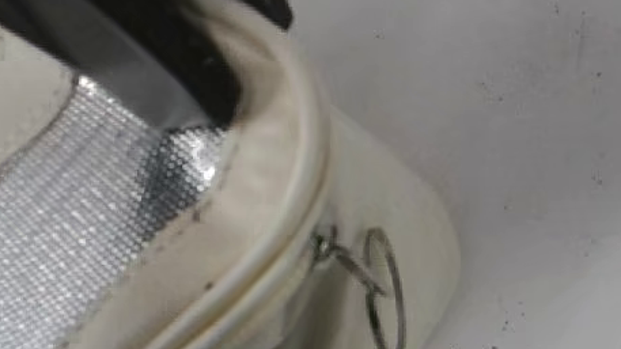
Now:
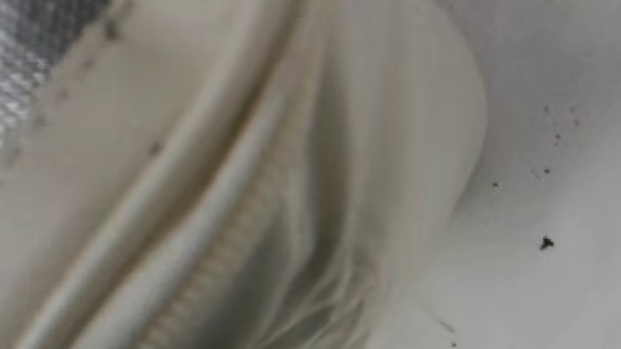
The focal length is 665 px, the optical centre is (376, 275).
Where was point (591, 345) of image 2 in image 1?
out of view
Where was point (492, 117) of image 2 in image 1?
[457, 297]
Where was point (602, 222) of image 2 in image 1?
out of view
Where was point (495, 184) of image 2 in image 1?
out of view
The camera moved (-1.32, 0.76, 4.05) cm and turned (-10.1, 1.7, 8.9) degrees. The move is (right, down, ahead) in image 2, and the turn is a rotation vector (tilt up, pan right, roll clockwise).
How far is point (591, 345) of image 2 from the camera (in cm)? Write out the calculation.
Match in image 1: out of view, so can't triangulate
Estimated depth ≈ 17.7 cm
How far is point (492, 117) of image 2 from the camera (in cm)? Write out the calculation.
Match in image 1: (457, 297)
Lens distortion: small
Without the rotation = (457, 297) rotated by (10.1, -1.7, -8.9) degrees = (431, 168)
Shift in x = 431 - 492 = -61 px
Pixels from centre = 431 - 376 = 55 px
Depth = (focal length × move right - pixels from centre × move ahead) / shift = (665 × (-1.32) - 55 × 4.05) / (-61) = (-877.8 - 222.75) / (-61) = -1100.55 / (-61) = 18.0 cm
